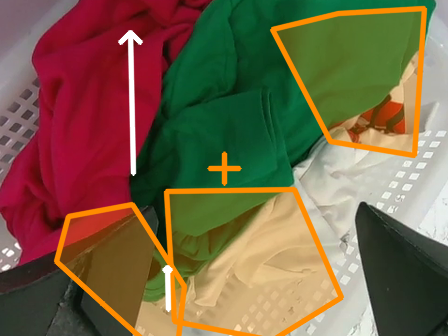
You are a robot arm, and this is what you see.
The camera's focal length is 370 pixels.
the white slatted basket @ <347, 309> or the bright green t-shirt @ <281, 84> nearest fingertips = the bright green t-shirt
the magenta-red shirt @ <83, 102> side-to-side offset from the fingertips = 9 centimetres to the left
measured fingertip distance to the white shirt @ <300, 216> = 11 centimetres
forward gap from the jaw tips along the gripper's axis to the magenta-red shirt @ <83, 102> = 8 centimetres
